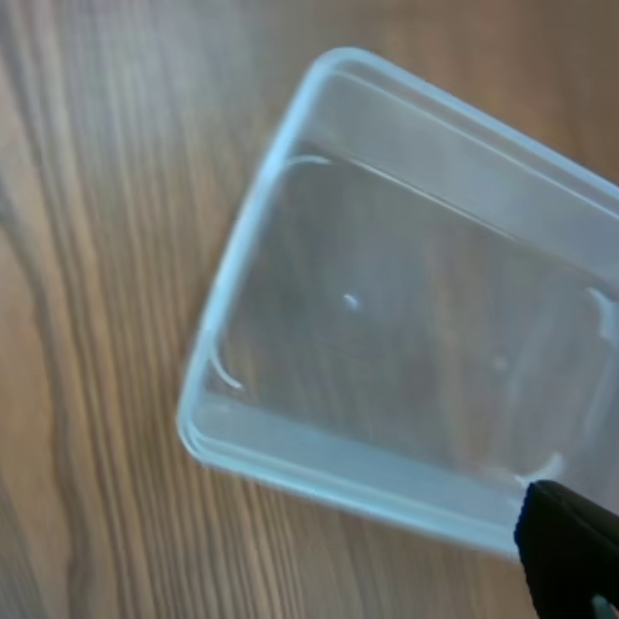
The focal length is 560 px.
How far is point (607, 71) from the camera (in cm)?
36.7
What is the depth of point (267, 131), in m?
0.319
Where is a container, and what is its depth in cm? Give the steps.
Location: (478, 332)
Endpoints: (428, 533), (572, 163)
Size in the image = sqrt((572 - 428)^2 + (533 - 163)^2) = 397 px
True size: about 26.4 cm
Depth = focal length * true size / size in the image = 560 * 26.4 / 397 = 37.2 cm
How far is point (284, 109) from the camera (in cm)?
32.0
